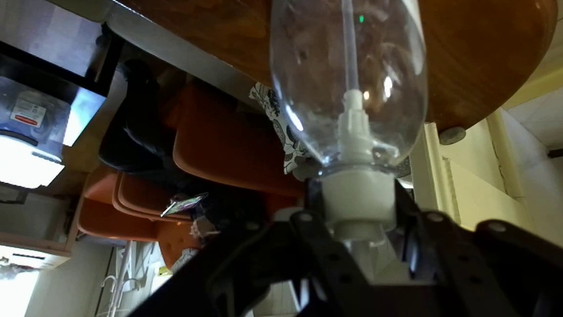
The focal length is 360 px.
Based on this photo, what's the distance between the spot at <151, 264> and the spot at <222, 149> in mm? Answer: Approx. 2153 millimetres
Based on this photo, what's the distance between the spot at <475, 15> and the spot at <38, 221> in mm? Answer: Approx. 3959 millimetres
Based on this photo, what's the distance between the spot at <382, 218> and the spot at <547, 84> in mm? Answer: Approx. 691 millimetres
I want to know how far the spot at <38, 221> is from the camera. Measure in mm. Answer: Approx. 3355 millimetres
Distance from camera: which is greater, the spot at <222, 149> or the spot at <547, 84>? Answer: The spot at <222, 149>
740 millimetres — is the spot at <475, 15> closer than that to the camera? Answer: Yes
